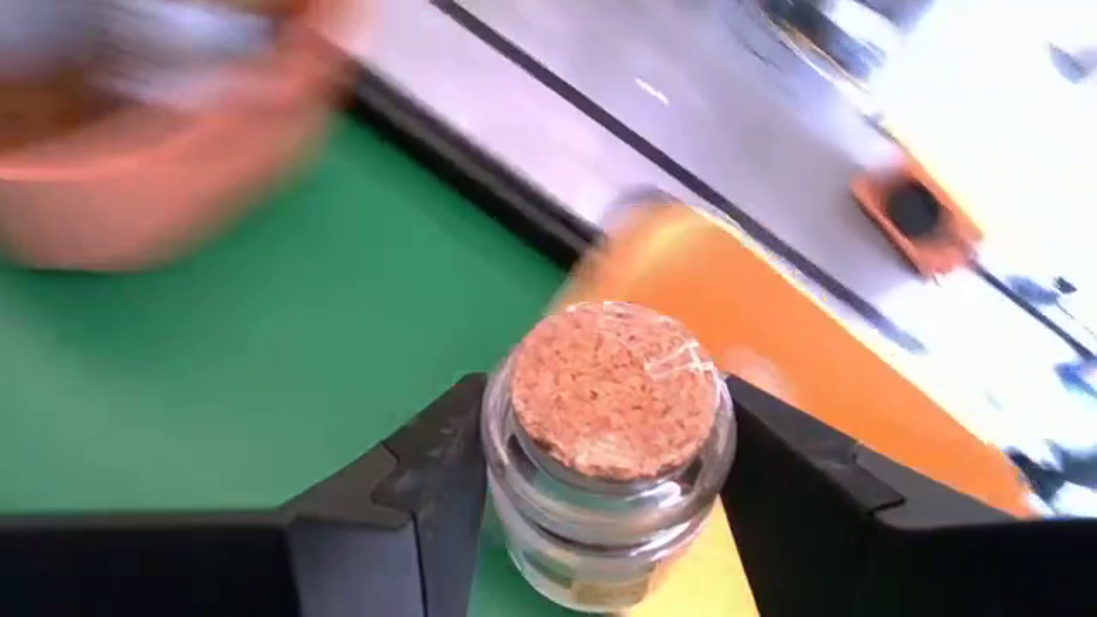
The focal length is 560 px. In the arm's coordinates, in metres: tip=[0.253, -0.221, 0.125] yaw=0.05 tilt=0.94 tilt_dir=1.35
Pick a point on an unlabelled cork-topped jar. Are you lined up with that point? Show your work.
Unlabelled cork-topped jar: at (609, 449)
Going straight down, the gripper lands at: (601, 403)
Offset right in the picture ~ -0.011 m
Offset up in the picture ~ -0.017 m
Picture right, in the arm's axes = (cos(yaw), sin(yaw)) = (cos(0.05), sin(0.05)) = (0.999, 0.050)
Picture up, in the arm's axes = (-sin(yaw), cos(yaw)) = (-0.050, 0.999)
Move = offset right * picture right + offset up * picture up = -0.011 * (0.999, 0.050) + (-0.017) * (-0.050, 0.999) = (-0.010, -0.018) m
New position = tip + move = (0.253, -0.221) + (-0.010, -0.018) = (0.243, -0.239) m
Distance to move = sqrt((-0.010)**2 + (-0.018)**2) = 0.021 m
Lined up (within 0.02 m)? 0.021 >= 0.02, so no
